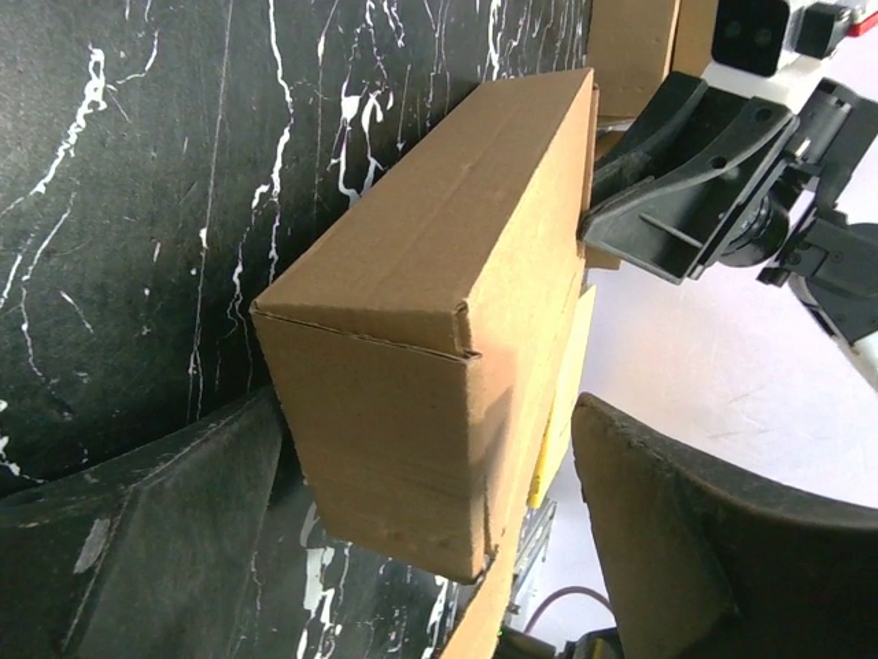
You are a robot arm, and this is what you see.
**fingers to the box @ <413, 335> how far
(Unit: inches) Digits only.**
2.0

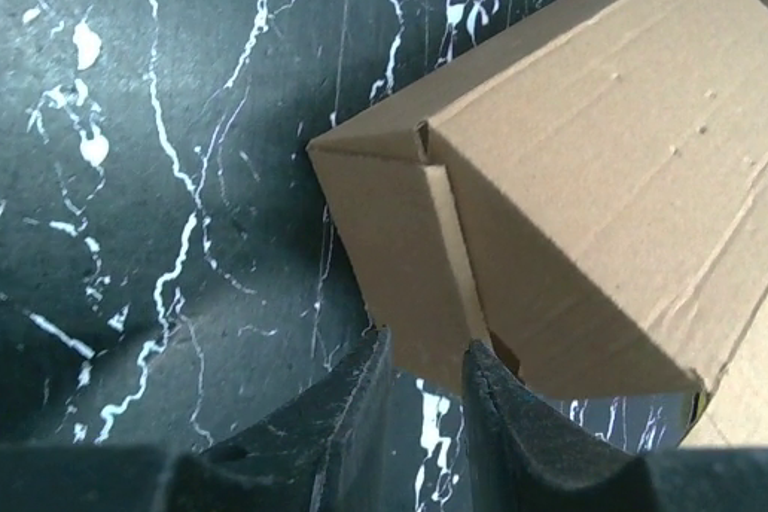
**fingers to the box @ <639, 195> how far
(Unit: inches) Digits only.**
2.8

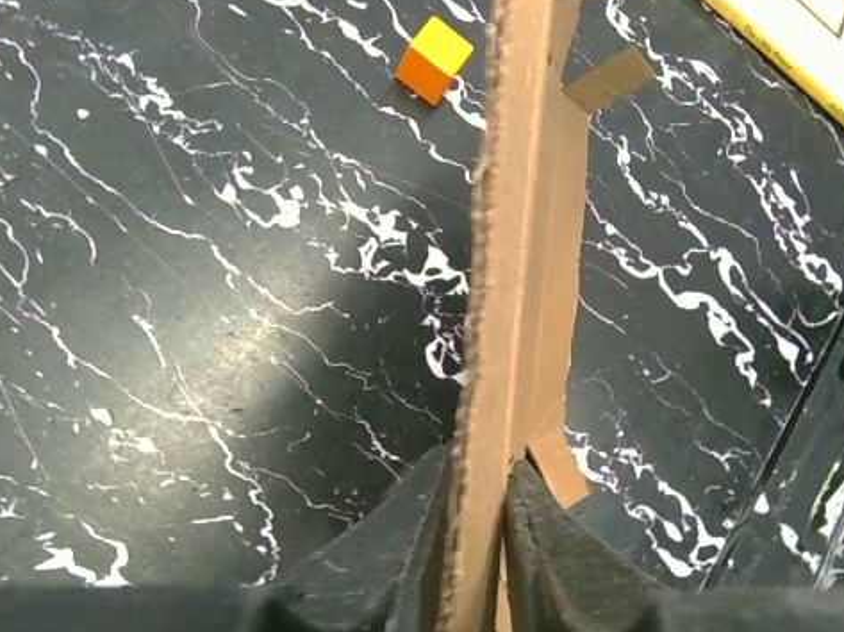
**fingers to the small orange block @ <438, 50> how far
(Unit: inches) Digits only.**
12.3

